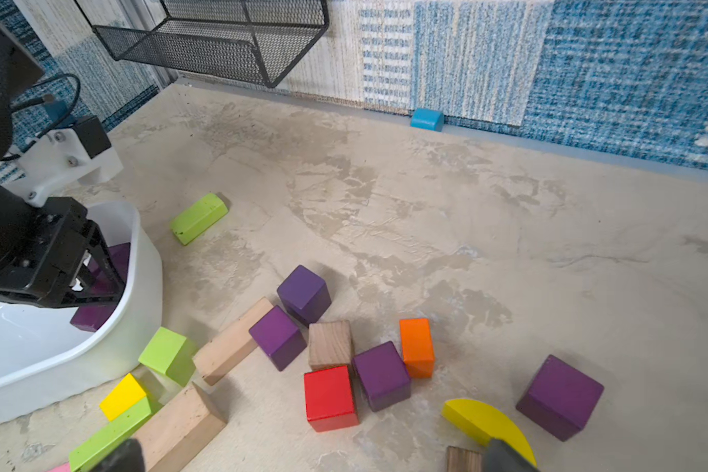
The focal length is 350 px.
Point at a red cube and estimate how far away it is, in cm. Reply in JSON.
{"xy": [331, 412], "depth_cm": 21.8}
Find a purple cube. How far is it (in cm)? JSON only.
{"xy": [563, 393], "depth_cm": 19.5}
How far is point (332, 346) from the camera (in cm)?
24.2
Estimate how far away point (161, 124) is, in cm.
55.2
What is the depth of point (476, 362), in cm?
24.4
